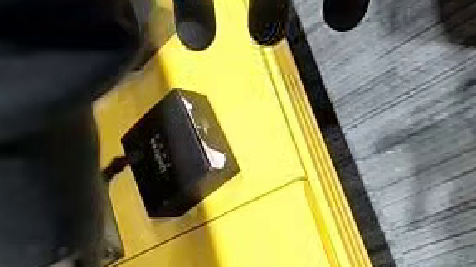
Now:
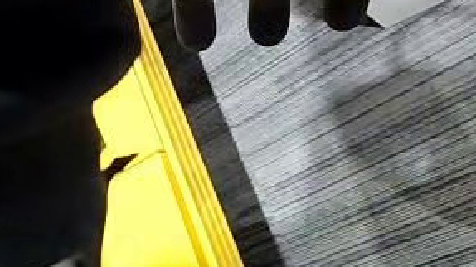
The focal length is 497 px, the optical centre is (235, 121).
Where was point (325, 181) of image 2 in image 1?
[470, 224]
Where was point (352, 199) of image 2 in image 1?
out of view
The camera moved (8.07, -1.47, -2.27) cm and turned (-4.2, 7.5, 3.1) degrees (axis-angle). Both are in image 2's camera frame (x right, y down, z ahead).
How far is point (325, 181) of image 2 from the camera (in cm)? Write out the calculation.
Same point in image 1: (470, 224)
Lens distortion: small
With the camera's turn undone = (470, 224) rotated by (4.2, -7.5, -3.1) degrees = (396, 172)
Parallax in x = 396 - 325 = 71 px
Pixels from centre = 396 - 235 = 161 px
Depth = (focal length * move right - pixels from centre * move ahead) / parallax = (497 * 8.07 - 161 * (-2.27)) / 71 = (4010.79 - (-365.47)) / 71 = 4376.26 / 71 = 61.6 cm
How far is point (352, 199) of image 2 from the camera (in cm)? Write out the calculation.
Same point in image 1: out of view, so can't triangulate
Depth: about 59.6 cm
